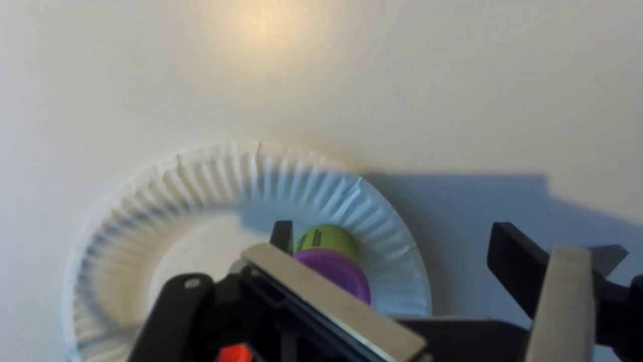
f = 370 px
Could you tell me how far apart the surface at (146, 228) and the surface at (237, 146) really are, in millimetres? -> Roughly 74 mm.
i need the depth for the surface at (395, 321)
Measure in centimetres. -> About 8.2 cm from the camera.
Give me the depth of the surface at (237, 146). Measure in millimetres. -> Looks like 217 mm.
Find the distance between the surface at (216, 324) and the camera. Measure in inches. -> It's about 4.2 in away.
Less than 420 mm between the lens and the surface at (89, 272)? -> yes
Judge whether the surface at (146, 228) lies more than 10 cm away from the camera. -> yes
